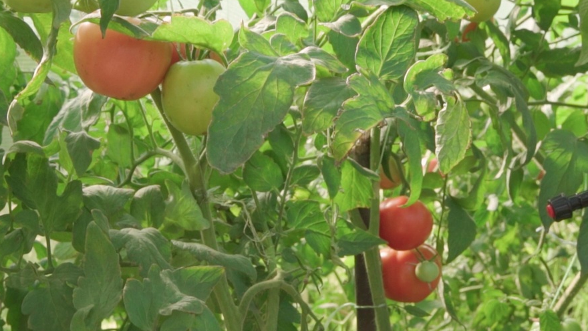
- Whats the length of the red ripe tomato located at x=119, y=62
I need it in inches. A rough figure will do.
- Probably 3 in.
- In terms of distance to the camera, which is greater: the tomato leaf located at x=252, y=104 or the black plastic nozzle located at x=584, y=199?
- The black plastic nozzle lies farther out.
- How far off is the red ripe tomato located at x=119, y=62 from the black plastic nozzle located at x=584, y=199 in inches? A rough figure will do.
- Estimated: 19 in.
